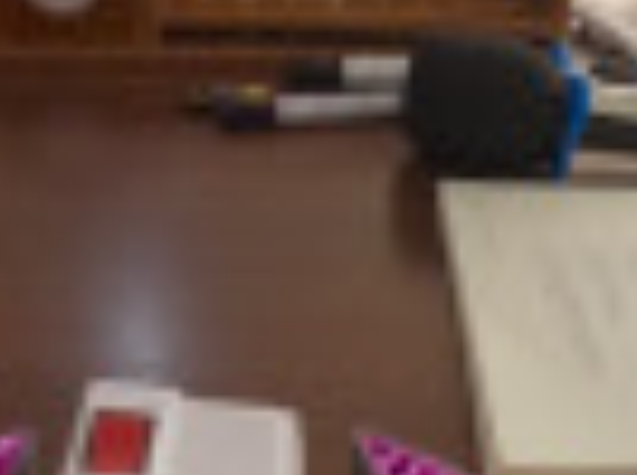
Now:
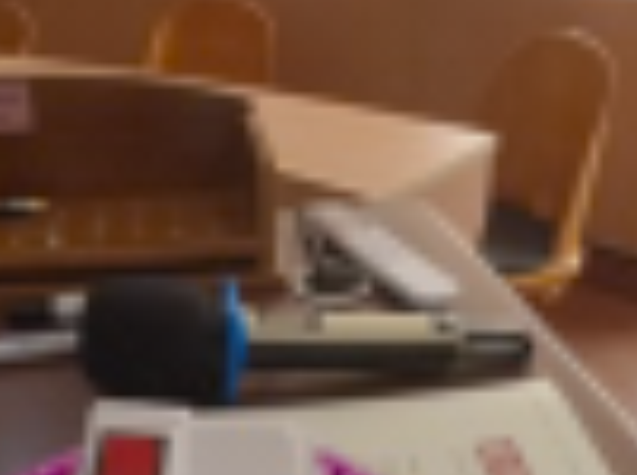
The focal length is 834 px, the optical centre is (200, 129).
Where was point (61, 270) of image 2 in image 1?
[342, 32]
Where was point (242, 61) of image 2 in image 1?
out of view
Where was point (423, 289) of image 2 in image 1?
out of view
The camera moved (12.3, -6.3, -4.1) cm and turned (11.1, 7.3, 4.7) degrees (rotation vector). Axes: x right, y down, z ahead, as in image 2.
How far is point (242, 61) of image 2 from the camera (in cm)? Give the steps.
In image 1: out of view, so can't triangulate
Depth by eye ≈ 255.8 cm
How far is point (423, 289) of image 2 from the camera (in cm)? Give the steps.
In image 1: out of view, so can't triangulate
Depth by eye ≈ 54.1 cm
